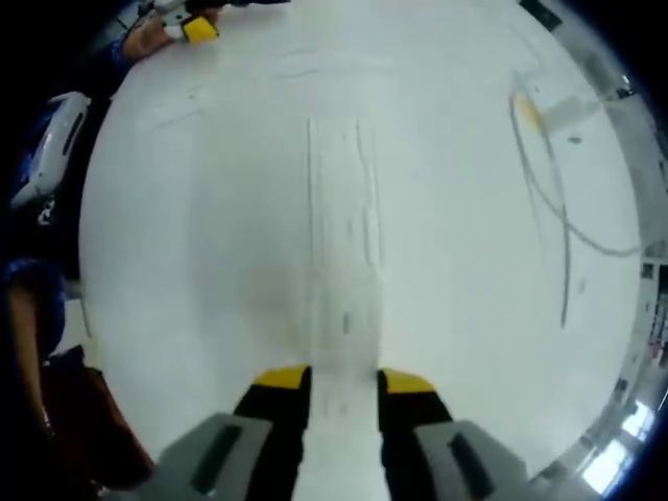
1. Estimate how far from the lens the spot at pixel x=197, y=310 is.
128 millimetres
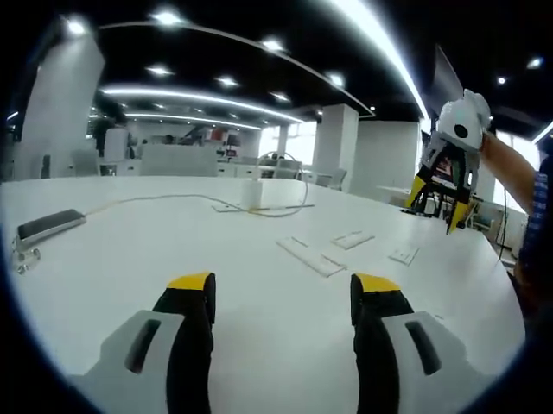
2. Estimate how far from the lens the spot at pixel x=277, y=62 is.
2623 millimetres
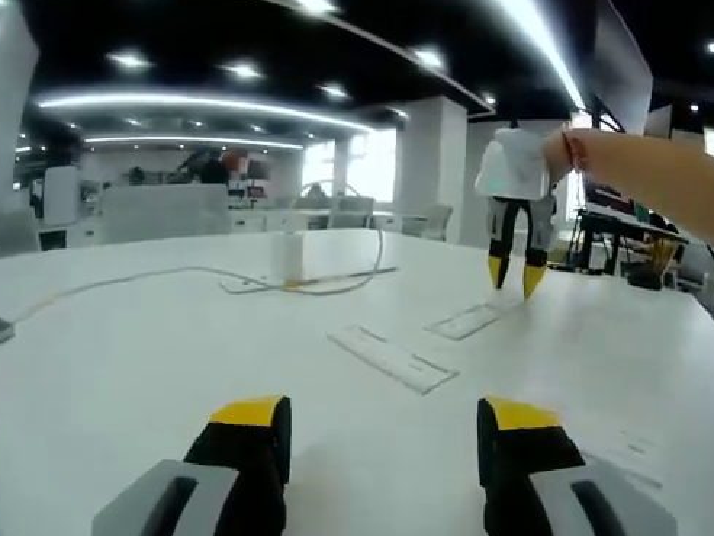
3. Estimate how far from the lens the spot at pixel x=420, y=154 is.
3981 millimetres
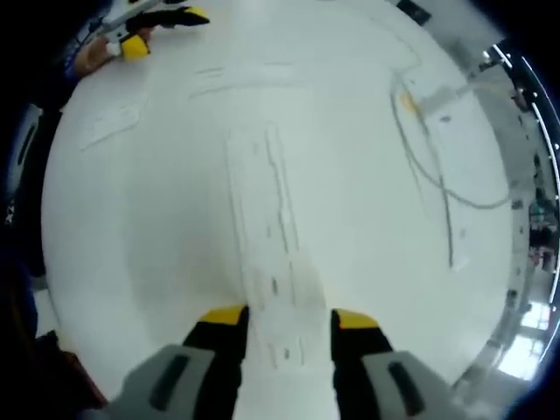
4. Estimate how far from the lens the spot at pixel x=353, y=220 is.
140 millimetres
